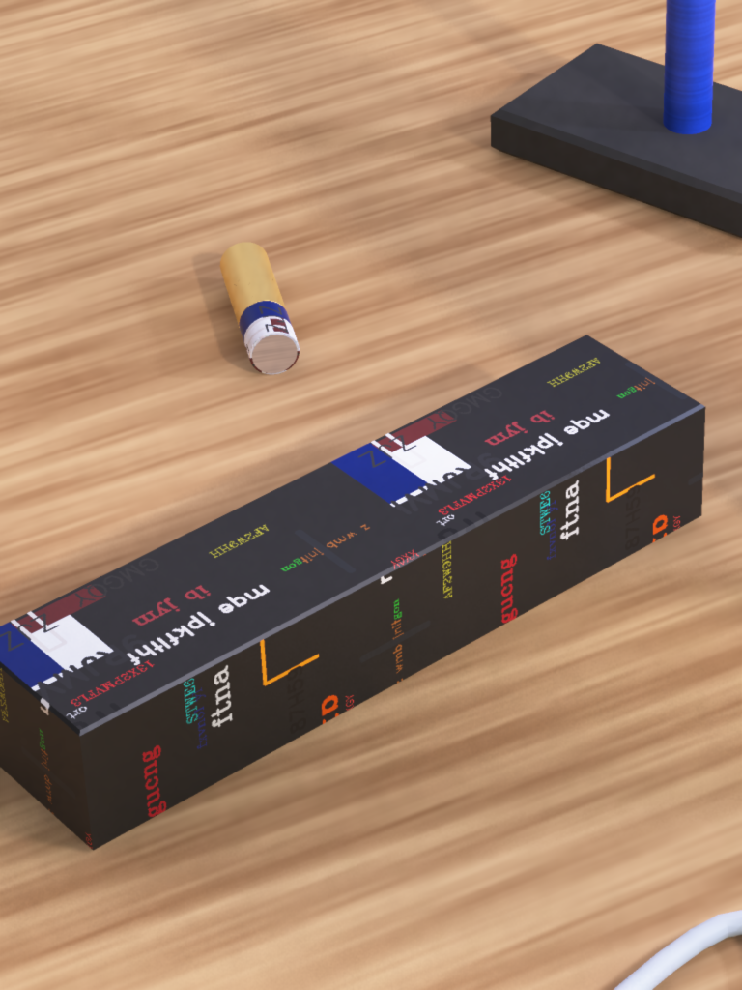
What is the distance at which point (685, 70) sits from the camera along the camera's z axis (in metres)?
0.929

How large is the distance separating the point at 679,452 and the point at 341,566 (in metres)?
0.104

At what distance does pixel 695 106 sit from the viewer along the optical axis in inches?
36.87

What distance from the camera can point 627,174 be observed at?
3.068 ft

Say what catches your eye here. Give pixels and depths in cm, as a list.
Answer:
- battery (259, 308): 87.3 cm

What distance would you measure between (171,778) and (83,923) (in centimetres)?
4.3

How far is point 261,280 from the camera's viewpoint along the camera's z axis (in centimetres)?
88.5

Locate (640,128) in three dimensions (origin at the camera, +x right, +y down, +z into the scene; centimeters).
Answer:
(8.2, -11.2, 94.6)

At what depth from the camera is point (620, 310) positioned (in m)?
0.891

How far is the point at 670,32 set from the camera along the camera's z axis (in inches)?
36.42

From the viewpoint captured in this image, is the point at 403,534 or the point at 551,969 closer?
the point at 551,969

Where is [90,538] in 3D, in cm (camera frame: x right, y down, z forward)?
(-7.4, 1.2, 81.2)

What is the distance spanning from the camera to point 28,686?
707 mm

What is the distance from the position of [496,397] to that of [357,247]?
144 mm

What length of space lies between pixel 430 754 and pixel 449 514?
0.059 metres

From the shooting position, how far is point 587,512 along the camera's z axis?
2.550ft

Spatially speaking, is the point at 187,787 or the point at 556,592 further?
the point at 556,592

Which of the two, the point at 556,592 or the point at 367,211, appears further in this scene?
the point at 367,211
